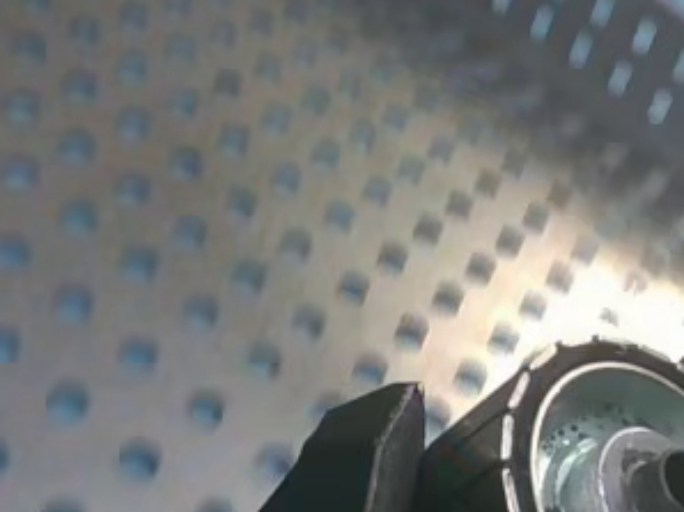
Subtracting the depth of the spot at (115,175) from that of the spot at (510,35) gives nine centimetres.
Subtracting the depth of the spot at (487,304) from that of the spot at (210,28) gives four centimetres.
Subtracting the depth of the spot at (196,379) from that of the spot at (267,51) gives eight centimetres.
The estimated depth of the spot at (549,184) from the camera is twenty-four centimetres.
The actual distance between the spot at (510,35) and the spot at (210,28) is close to ten centimetres.
